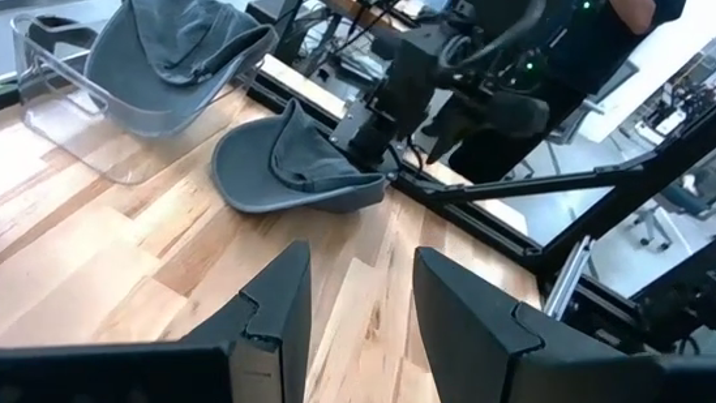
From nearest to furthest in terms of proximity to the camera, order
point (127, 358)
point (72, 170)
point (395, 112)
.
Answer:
point (127, 358), point (72, 170), point (395, 112)

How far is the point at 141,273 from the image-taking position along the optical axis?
378 millimetres

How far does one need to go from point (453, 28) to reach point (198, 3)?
34.7cm

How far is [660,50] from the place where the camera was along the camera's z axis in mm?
3966

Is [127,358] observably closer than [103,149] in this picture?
Yes

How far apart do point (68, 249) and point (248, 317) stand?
377 millimetres

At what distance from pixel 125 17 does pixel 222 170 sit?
216 mm

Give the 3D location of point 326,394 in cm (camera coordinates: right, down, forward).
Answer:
(-2.9, 17.7, 38.9)

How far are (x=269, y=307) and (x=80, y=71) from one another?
22.81 inches

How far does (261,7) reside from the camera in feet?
6.719

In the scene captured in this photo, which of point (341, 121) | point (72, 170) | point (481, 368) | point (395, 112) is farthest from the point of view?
point (341, 121)

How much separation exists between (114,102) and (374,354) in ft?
1.184

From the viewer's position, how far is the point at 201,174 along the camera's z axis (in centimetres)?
50.9

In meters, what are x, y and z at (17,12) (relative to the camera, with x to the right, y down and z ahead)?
(-1.635, -0.908, 1.926)

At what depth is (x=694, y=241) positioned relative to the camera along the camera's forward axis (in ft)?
11.915

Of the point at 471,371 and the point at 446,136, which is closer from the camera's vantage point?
the point at 471,371

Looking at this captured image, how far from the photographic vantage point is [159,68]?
0.506 meters

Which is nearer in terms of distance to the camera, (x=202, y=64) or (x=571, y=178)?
(x=202, y=64)

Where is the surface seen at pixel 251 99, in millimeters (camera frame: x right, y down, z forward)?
(-179, -170, 693)

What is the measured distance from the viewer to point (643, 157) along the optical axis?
621 mm

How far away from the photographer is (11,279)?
318 millimetres

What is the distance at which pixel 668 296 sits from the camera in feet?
2.435

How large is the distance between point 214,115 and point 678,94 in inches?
195.98
